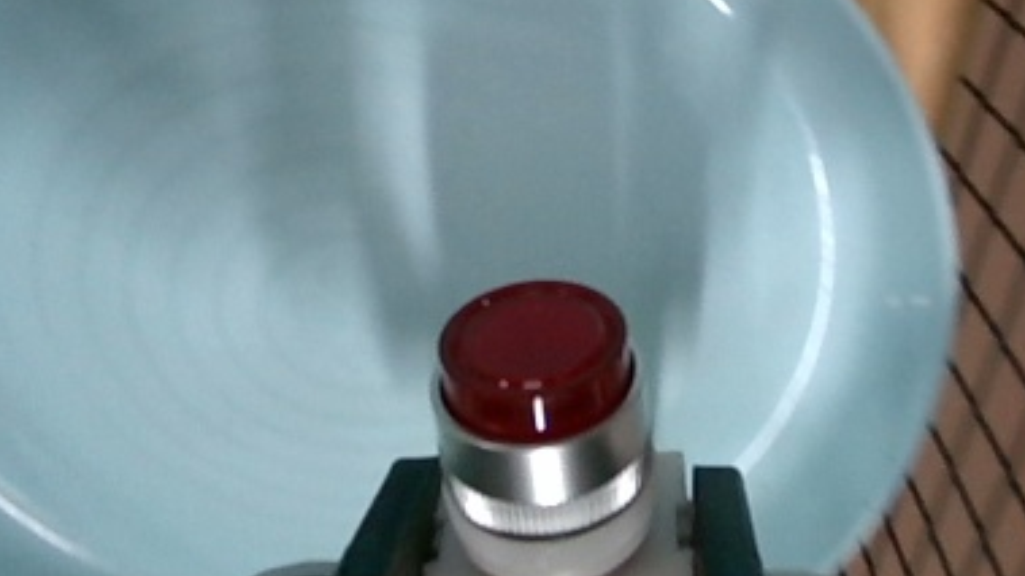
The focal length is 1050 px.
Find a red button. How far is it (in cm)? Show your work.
Location: (534, 355)
Edges: (442, 362), (631, 362)
Apparent span = 631 - 442 = 189 px
True span ≈ 2.2 cm
Depth = focal length · true span / apparent span = 1050 · 2.2 / 189 = 12.2 cm
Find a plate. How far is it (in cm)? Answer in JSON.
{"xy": [193, 55], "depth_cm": 15.2}
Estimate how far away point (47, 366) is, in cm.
17.5
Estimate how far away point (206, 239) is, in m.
0.167
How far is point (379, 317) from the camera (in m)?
0.176
